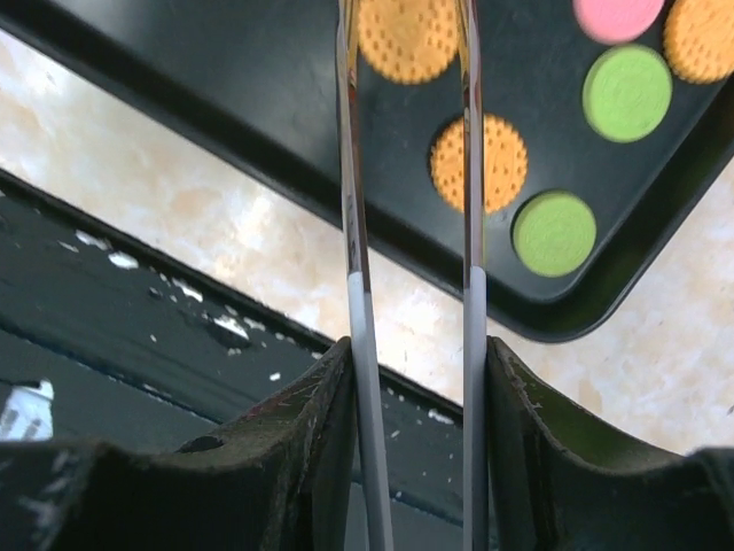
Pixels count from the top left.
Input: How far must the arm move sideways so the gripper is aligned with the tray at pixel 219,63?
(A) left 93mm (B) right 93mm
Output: (A) left 93mm
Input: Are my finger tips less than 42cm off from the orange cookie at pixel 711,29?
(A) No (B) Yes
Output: (B) Yes
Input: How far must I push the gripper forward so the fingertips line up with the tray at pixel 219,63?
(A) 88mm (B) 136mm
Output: (B) 136mm
